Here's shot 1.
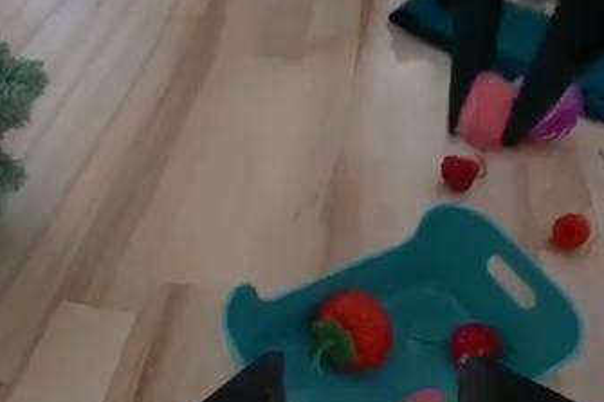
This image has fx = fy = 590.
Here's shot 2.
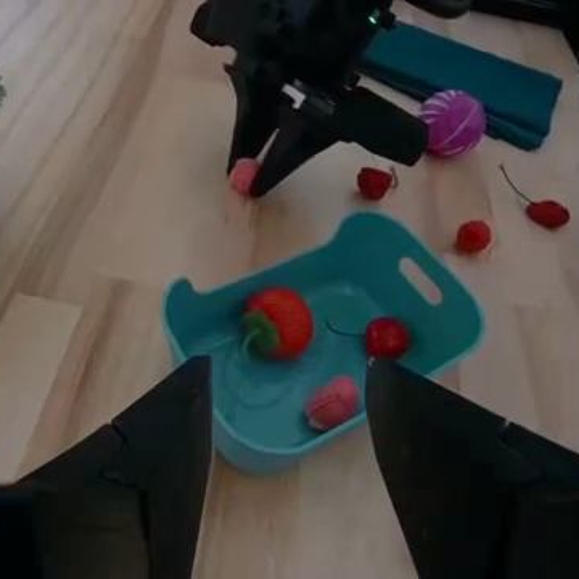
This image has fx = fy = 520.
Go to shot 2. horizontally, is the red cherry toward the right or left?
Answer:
Right
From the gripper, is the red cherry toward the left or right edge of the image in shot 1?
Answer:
Right
